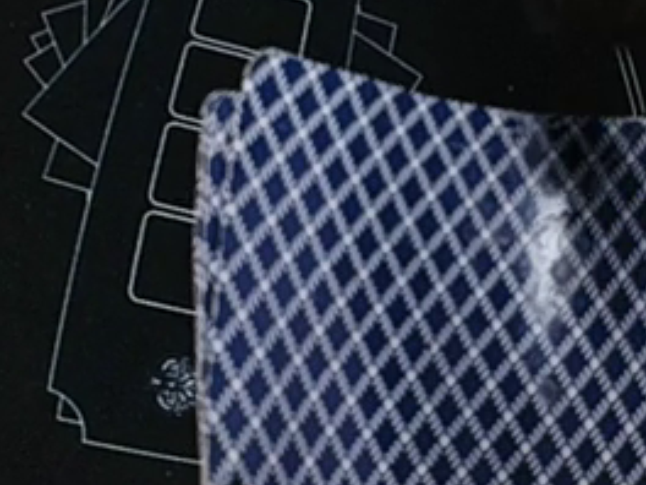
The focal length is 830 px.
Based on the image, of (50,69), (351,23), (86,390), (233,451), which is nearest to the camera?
(233,451)

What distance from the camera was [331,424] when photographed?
0.071m

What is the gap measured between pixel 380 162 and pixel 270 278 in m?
0.015

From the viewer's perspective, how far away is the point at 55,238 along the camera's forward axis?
0.908 ft

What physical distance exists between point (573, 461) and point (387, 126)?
35 mm

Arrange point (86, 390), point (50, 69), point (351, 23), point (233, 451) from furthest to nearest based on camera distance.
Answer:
point (351, 23), point (50, 69), point (86, 390), point (233, 451)

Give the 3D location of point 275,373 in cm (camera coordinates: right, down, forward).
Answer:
(-0.4, 1.1, 7.1)

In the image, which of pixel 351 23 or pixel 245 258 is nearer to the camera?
pixel 245 258

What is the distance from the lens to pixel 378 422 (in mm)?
71

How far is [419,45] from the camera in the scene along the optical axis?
0.346m

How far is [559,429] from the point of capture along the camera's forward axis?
0.071 m

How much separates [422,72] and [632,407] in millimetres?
286

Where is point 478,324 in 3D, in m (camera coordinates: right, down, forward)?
(0.014, 0.007, 0.073)

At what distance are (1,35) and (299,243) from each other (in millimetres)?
261

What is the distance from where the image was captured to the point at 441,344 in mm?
73

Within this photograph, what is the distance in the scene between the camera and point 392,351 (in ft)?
0.239

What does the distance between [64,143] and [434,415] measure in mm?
244

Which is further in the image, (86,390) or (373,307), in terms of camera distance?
(86,390)

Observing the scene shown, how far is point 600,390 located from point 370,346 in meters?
0.021

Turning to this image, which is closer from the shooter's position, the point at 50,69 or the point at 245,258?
the point at 245,258

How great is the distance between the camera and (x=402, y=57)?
34.2cm

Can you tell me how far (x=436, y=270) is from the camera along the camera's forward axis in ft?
0.243

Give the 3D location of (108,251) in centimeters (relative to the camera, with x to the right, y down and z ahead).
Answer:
(-7.4, 0.3, 28.1)
